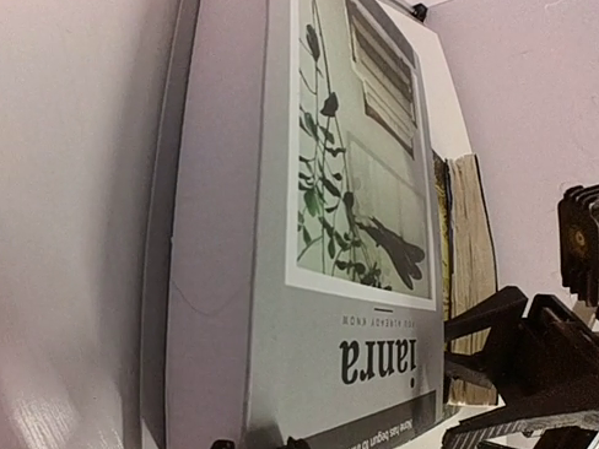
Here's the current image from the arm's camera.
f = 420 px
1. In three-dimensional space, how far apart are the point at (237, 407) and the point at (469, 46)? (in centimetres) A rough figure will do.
58 cm.
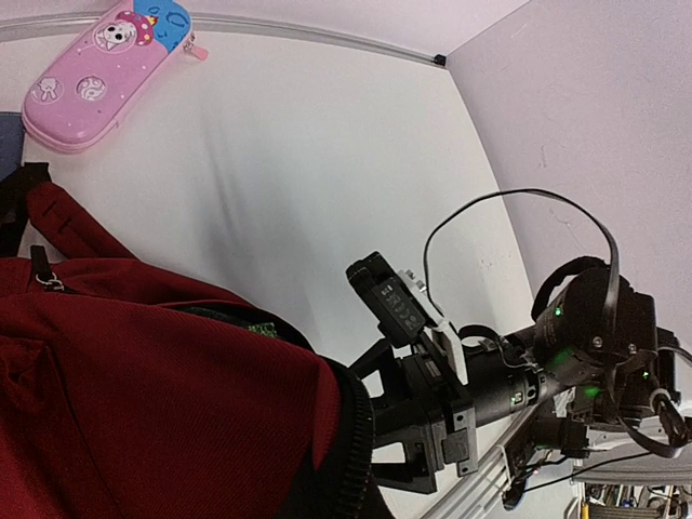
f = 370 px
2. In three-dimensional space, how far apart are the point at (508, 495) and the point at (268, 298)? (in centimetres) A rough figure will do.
55 cm.
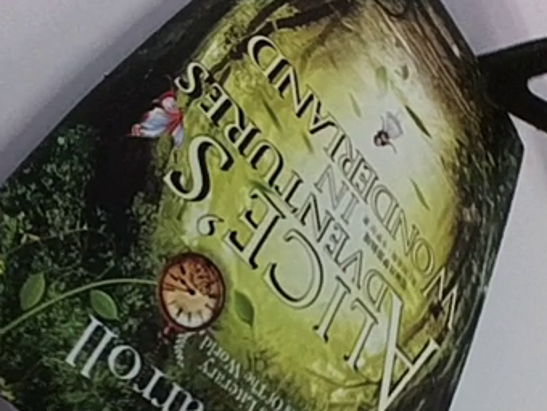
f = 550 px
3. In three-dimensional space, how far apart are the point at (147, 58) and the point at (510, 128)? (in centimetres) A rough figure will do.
18 cm.
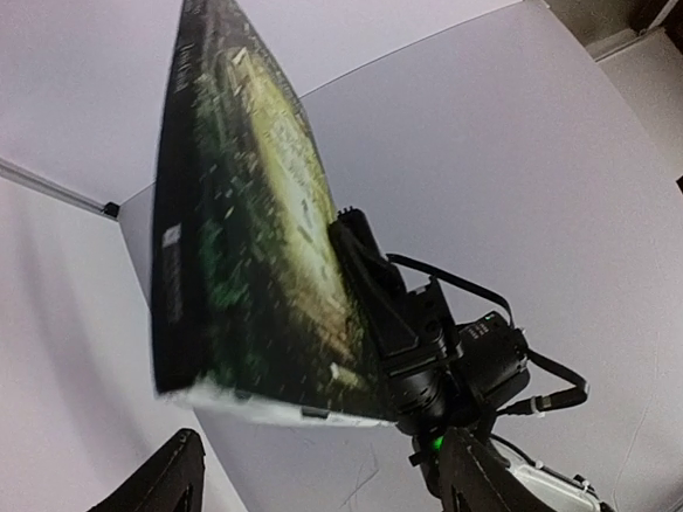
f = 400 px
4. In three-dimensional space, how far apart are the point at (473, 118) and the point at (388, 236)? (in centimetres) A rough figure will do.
26 cm.
